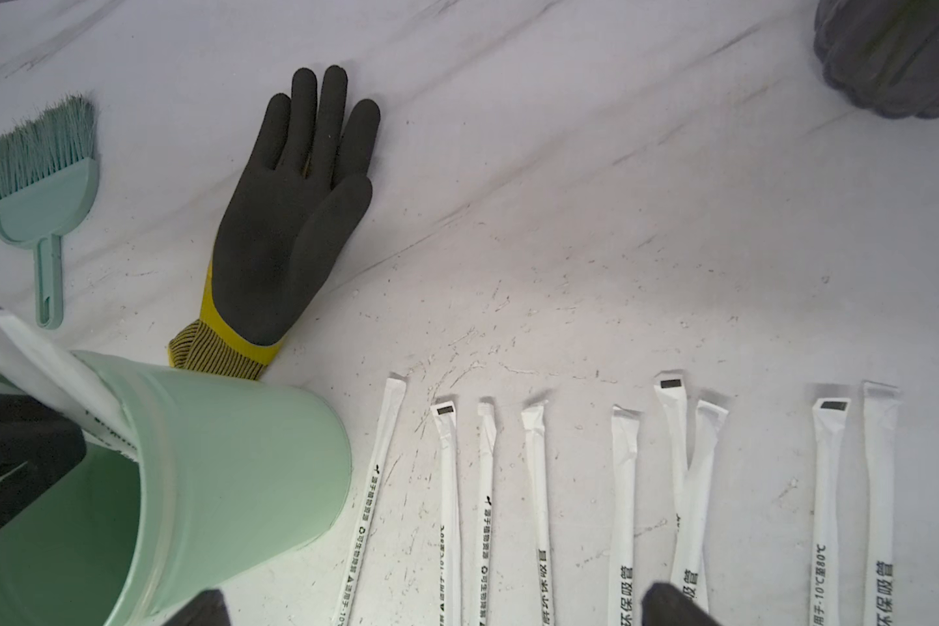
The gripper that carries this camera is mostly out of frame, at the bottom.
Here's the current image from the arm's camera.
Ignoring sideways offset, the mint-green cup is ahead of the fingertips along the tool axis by 5.4 cm.
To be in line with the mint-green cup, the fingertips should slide 9.1 cm left.
